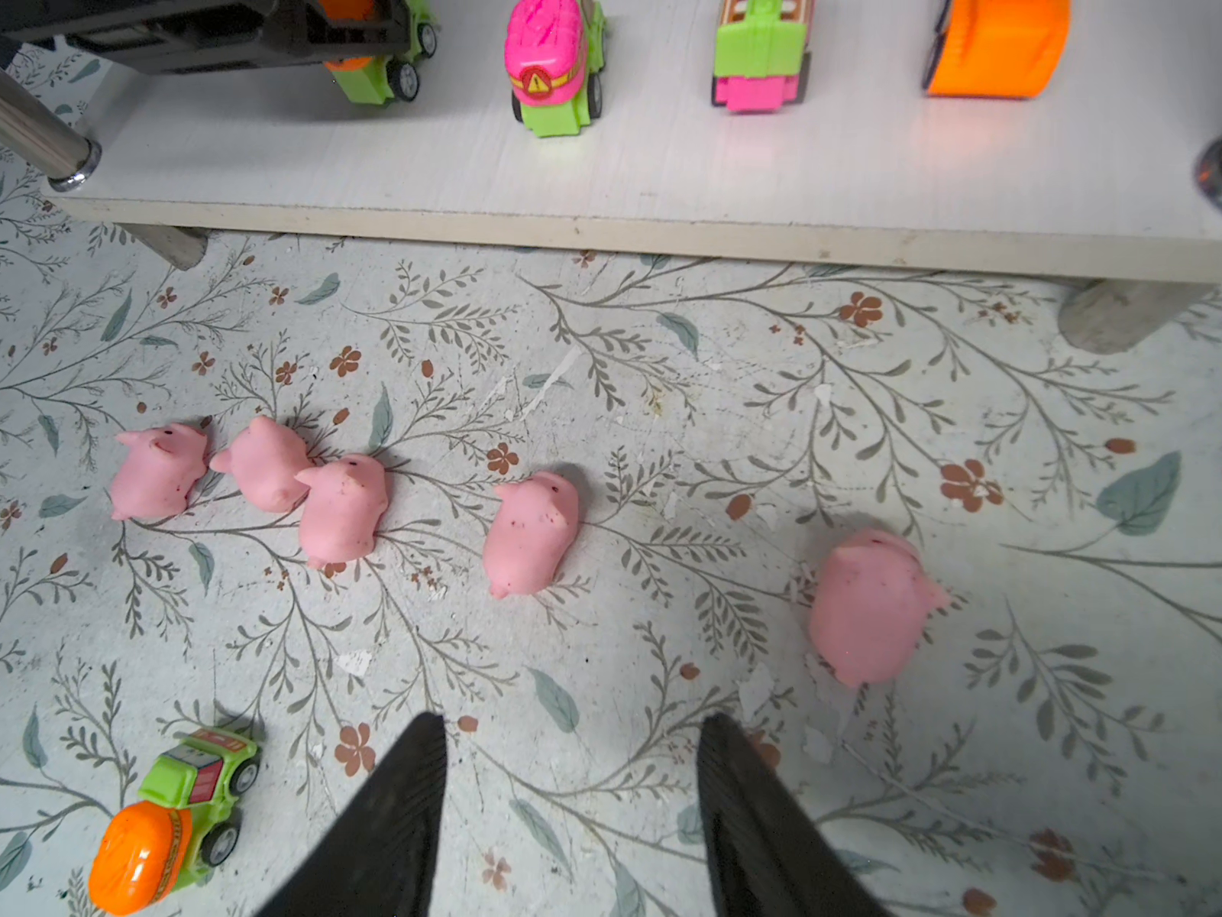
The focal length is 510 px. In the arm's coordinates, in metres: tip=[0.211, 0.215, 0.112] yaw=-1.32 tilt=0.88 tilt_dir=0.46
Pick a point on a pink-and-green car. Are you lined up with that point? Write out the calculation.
Pink-and-green car: at (554, 71)
Where the gripper would land if lowered straight down: (635, 704)
Gap right in the image ≈ -0.006 m
Gap up in the image ≈ 0.176 m
Image right, in the arm's axes = (cos(yaw), sin(yaw)) = (cos(-1.32), sin(-1.32)) = (0.248, -0.969)
Image up, in the arm's axes = (-sin(yaw), cos(yaw)) = (0.969, 0.248)
Move = gap right · image right + gap up · image up = -0.006 · (0.248, -0.969) + 0.176 · (0.969, 0.248) = (0.169, 0.049) m
New position = tip + move = (0.211, 0.215) + (0.169, 0.049) = (0.380, 0.264) m
Length of the move = √(0.169² + 0.049²) = 0.176 m
Lined up (within 0.02 m)? 0.176 ≥ 0.02, so no
